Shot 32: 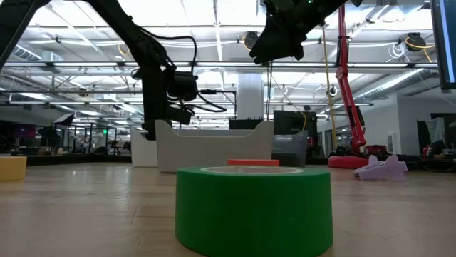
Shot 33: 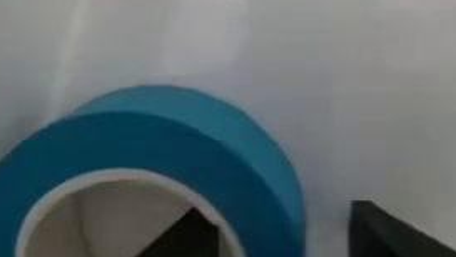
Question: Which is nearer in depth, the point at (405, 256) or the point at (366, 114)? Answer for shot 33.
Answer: point at (405, 256)

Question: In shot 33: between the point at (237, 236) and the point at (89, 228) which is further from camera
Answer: point at (89, 228)

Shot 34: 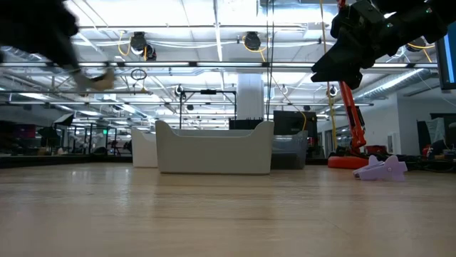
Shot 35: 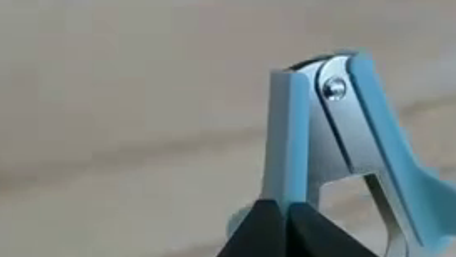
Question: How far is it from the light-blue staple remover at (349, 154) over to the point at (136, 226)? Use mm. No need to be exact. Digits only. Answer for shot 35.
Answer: 127

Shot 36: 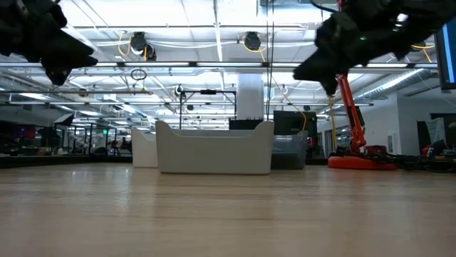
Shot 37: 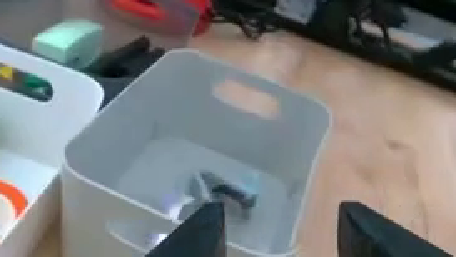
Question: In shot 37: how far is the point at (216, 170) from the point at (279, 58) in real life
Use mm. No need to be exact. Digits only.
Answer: 277

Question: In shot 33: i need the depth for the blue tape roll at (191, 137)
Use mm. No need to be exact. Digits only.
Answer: 89

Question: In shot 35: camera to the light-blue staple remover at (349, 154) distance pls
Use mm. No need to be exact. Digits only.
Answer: 110

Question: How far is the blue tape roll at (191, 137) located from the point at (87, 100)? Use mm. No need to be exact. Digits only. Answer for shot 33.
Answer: 33

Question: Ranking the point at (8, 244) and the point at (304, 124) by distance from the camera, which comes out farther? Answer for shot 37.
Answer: point at (304, 124)

